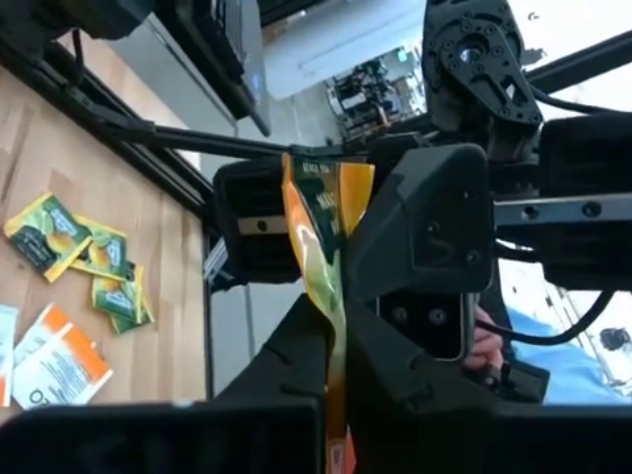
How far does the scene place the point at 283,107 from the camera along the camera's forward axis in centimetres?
457.4

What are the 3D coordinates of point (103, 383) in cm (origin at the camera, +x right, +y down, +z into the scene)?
(-21.3, 14.6, 41.2)

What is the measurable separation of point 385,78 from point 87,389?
484.4 centimetres

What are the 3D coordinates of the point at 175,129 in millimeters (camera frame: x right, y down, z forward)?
(-184, -141, 550)

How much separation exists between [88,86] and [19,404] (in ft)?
1.224

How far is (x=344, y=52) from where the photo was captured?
4.148m

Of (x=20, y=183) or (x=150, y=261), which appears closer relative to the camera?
(x=20, y=183)

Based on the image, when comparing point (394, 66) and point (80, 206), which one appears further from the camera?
point (394, 66)

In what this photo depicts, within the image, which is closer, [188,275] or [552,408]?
[552,408]

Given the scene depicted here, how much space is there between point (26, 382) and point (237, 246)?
24.9 cm

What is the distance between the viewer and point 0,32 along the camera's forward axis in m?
0.397

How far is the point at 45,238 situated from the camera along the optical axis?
39.6 cm

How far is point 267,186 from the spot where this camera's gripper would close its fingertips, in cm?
11.8

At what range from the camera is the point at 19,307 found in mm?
353

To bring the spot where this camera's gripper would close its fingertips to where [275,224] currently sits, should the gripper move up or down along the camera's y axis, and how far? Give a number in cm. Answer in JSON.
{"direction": "up", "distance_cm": 2.7}

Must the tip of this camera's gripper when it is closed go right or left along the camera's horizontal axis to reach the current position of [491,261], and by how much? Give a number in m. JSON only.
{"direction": "right", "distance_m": 0.062}

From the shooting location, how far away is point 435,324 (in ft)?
0.695

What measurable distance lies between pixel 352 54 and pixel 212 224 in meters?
3.909

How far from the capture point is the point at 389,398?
64 millimetres

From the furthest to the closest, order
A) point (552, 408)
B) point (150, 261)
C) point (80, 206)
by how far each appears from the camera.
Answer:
point (150, 261) → point (80, 206) → point (552, 408)

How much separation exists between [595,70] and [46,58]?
625 millimetres

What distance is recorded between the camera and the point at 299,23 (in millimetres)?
4119

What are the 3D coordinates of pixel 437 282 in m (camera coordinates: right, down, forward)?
(0.046, 0.017, 0.163)

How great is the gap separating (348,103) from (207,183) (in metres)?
4.494

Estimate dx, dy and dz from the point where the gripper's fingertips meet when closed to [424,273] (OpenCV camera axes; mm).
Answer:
(34, -7, 45)

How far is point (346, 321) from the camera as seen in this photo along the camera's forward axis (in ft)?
0.302

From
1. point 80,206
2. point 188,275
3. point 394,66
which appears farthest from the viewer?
point 394,66
